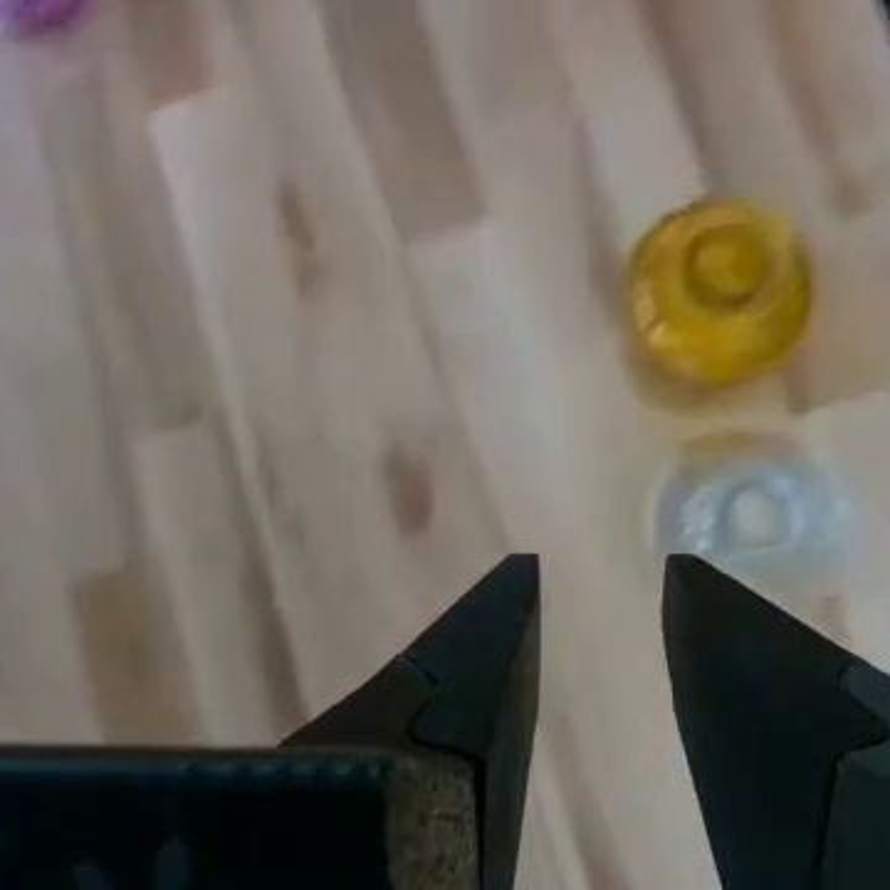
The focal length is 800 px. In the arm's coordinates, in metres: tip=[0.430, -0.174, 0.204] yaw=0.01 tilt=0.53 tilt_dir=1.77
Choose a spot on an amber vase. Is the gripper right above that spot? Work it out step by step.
Amber vase: pixel (720, 288)
Where the gripper would land: (627, 590)
Gap right in the picture ~ 0.035 m
Gap up in the picture ~ 0.105 m
Picture right, in the arm's axes = (cos(yaw), sin(yaw)) = (cos(0.01), sin(0.01)) = (1.000, 0.010)
Picture up, in the arm's axes = (-sin(yaw), cos(yaw)) = (-0.010, 1.000)
Move = gap right * picture right + gap up * picture up = 0.035 * (1.000, 0.010) + 0.105 * (-0.010, 1.000) = (0.034, 0.105) m
Target = tip + move = (0.430, -0.174) + (0.034, 0.105) = (0.464, -0.069) m
Length of the move = sqrt(0.034**2 + 0.105**2) = 0.110 m
Lined up (within 0.02 m)? 0.110 >= 0.02, so no
